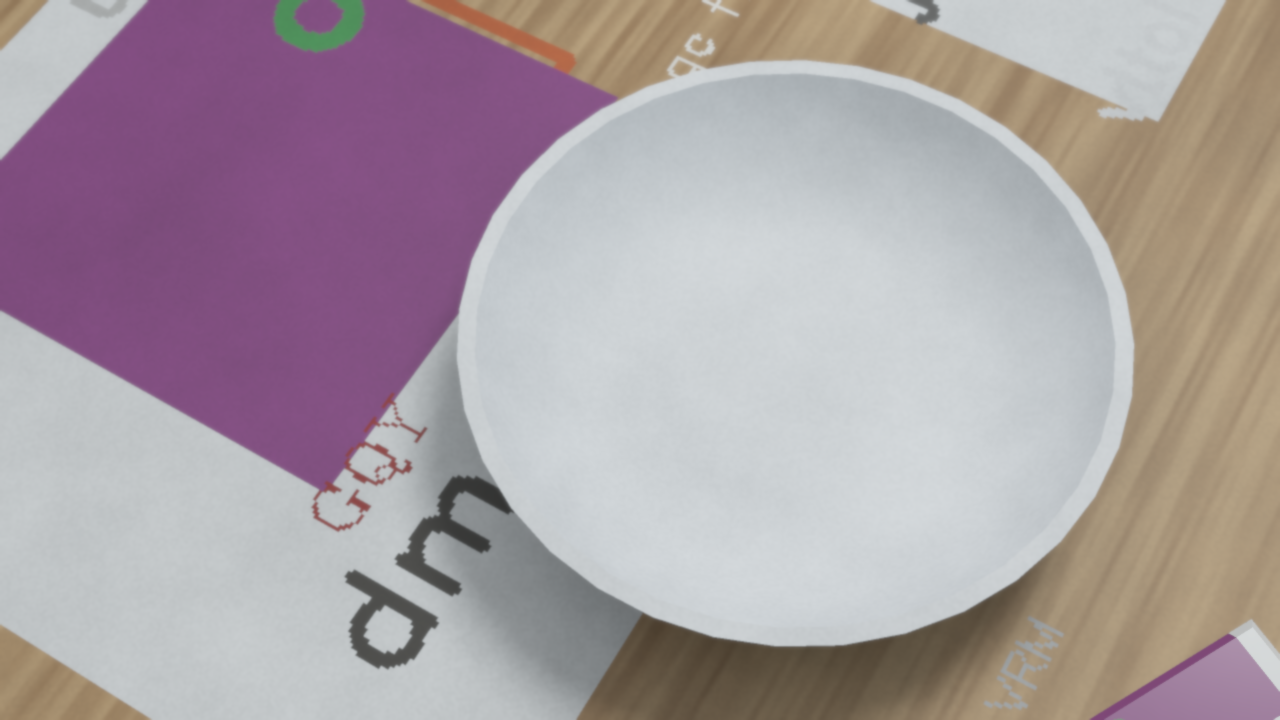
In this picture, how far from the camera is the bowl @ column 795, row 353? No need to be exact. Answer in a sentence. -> Seen from the camera, the bowl @ column 795, row 353 lies at a depth of 310 mm.
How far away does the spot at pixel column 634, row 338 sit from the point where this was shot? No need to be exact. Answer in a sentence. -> The range from the camera to the spot at pixel column 634, row 338 is 313 mm.
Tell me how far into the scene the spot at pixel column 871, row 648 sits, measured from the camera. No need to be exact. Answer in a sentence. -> The distance from the camera to the spot at pixel column 871, row 648 comes out to 287 mm.
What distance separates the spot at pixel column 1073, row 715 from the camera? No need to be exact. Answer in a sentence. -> The depth of the spot at pixel column 1073, row 715 is 280 mm.
